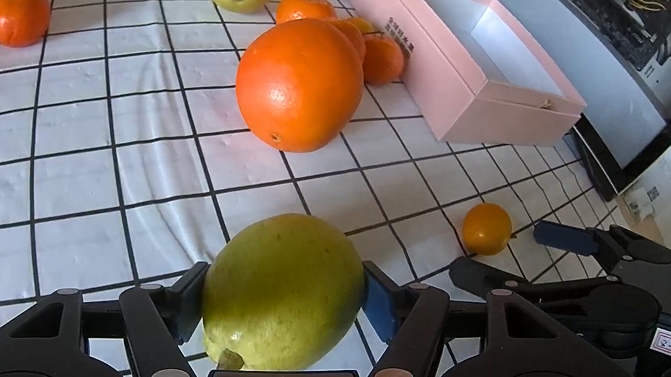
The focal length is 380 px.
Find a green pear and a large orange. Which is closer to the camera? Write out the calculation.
Green pear: at (281, 294), depth: about 10.9 cm
Large orange: at (300, 85), depth: about 17.8 cm
Depths: 10.9 < 17.8
Answer: green pear
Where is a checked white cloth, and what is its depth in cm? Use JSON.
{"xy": [78, 147], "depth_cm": 18.3}
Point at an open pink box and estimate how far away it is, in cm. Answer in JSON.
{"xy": [473, 61], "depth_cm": 22.9}
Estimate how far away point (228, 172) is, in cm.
20.2
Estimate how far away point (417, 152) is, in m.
0.257
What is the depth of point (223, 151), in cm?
20.9
